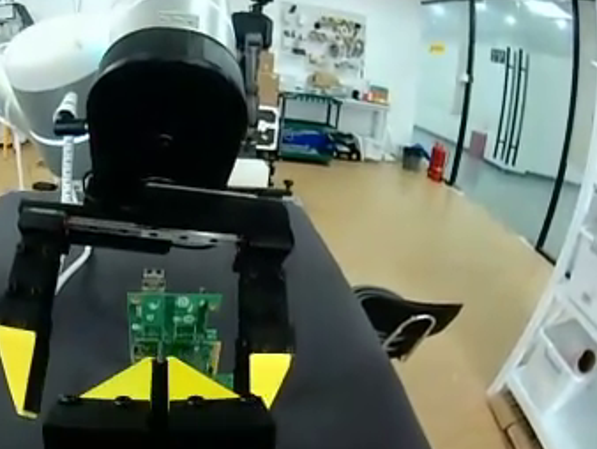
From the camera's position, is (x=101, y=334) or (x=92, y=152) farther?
(x=101, y=334)

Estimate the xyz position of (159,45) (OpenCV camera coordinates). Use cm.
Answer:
(-4.9, -7.0, 12.4)

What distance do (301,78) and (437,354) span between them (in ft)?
11.74

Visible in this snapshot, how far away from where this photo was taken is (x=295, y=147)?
4.04m

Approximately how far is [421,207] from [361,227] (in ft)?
3.07

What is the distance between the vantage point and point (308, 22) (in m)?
4.04

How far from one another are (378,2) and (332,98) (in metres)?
1.53

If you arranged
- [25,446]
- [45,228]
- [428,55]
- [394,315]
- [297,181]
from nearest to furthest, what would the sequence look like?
1. [45,228]
2. [25,446]
3. [394,315]
4. [297,181]
5. [428,55]

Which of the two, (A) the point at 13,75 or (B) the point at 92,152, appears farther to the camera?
(A) the point at 13,75

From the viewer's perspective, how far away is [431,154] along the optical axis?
4.39m

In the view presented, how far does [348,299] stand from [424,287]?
1765mm

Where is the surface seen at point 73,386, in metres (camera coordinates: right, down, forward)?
(-0.210, 0.164, 0.293)

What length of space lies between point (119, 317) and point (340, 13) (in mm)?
4633

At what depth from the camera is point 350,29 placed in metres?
4.21

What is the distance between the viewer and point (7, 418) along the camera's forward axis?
23.0cm

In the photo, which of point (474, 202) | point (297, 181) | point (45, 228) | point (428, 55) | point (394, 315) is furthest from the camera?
point (428, 55)

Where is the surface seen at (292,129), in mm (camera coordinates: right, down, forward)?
(-38, -1042, 4095)

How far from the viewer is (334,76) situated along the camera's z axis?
4361 millimetres

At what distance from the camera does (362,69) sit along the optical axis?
4446 mm

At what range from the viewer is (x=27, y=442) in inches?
8.57

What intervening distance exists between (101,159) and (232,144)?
6.1 centimetres

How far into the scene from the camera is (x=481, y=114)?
13.201 feet

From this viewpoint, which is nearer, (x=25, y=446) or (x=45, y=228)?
(x=45, y=228)
